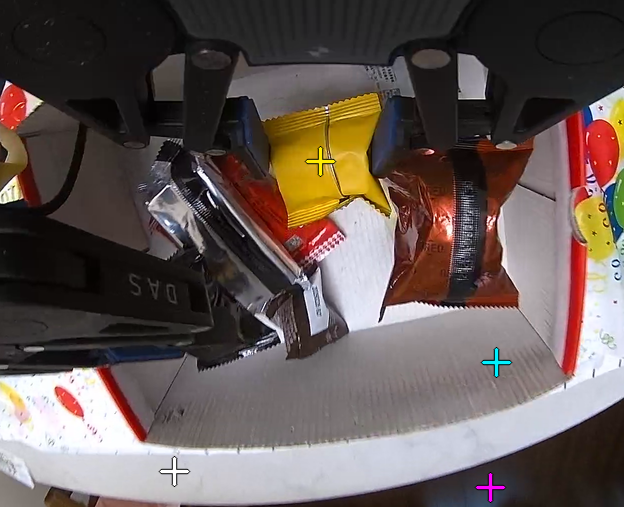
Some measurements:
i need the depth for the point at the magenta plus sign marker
138.9 centimeters
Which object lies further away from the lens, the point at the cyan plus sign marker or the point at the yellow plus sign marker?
The point at the cyan plus sign marker
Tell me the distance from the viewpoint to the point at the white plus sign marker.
37.5 centimeters
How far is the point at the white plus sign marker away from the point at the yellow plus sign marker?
41.6 centimeters
